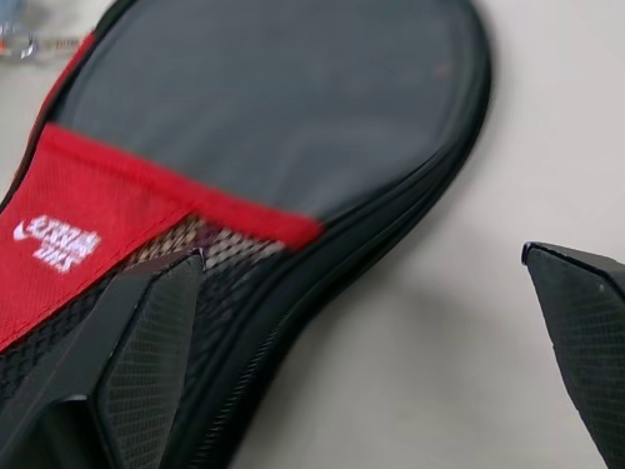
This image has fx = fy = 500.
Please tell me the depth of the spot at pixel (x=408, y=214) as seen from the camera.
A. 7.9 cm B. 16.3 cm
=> B. 16.3 cm
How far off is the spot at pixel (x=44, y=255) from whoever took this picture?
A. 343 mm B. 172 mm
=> B. 172 mm
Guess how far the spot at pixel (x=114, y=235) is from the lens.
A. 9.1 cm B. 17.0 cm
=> B. 17.0 cm
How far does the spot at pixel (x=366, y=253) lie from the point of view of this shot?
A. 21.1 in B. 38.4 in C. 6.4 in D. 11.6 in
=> C. 6.4 in
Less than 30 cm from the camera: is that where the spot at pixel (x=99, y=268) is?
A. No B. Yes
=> B. Yes
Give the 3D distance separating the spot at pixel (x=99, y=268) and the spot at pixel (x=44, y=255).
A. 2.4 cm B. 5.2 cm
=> A. 2.4 cm
